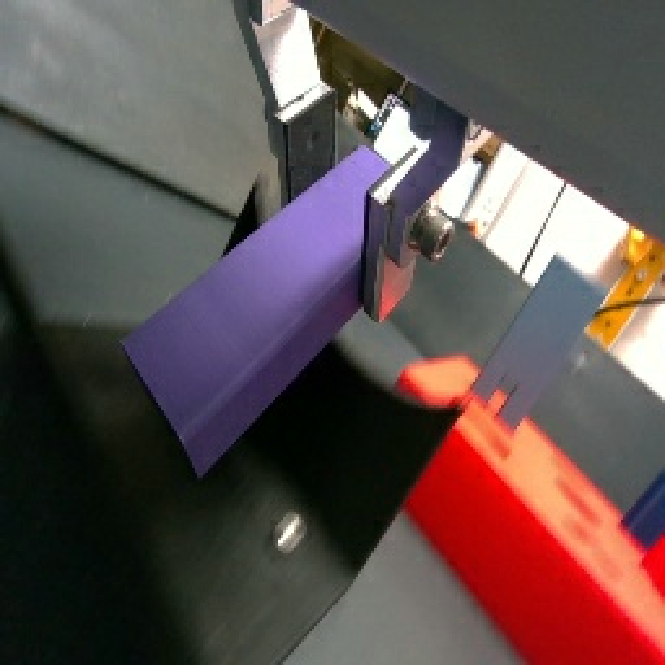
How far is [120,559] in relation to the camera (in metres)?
0.109

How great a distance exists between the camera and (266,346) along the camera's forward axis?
0.114m

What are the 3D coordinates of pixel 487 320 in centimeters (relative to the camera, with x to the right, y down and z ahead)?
(22.0, -1.2, 54.9)

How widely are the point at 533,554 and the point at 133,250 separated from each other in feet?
0.840

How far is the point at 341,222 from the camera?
0.444ft

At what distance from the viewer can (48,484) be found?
114mm

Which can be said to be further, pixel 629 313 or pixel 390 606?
pixel 629 313

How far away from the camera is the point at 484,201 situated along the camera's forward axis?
0.641 meters

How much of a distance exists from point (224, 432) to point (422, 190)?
0.073 meters

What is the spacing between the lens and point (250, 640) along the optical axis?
11.3 cm

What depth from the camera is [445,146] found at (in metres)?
0.099

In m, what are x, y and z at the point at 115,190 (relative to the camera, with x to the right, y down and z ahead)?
(-0.150, -0.076, 0.288)

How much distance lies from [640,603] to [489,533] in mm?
80

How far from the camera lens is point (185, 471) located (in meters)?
0.140

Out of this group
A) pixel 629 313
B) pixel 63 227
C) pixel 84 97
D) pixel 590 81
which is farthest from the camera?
pixel 629 313

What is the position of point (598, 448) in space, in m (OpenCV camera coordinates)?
(0.327, 0.104, 0.480)

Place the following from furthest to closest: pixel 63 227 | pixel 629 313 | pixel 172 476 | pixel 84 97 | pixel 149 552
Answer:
1. pixel 629 313
2. pixel 84 97
3. pixel 63 227
4. pixel 172 476
5. pixel 149 552

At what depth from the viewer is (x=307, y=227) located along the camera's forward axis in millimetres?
134

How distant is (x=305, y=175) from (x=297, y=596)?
0.108 meters

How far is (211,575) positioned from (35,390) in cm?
7.4

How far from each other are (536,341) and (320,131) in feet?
0.757

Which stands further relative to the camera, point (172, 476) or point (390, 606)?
point (390, 606)

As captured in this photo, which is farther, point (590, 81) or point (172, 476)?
point (172, 476)
